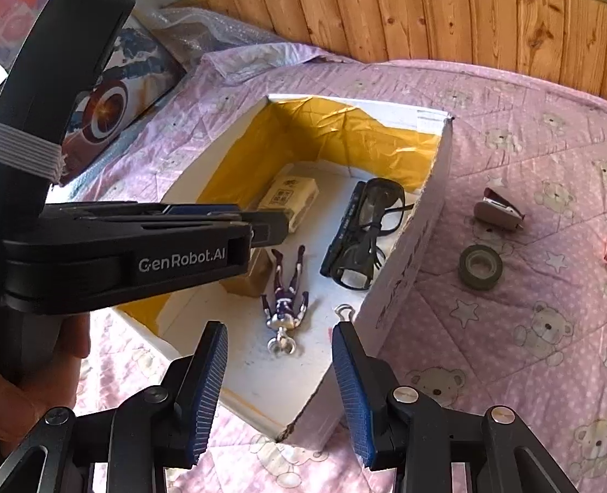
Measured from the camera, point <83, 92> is 0.075 m away.
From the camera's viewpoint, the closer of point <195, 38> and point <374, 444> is point <374, 444>.
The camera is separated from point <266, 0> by 0.626 m.
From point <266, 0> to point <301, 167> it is 0.498 m.
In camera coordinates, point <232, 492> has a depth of 0.230 m.
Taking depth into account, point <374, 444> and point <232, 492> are 0.245 m apart.
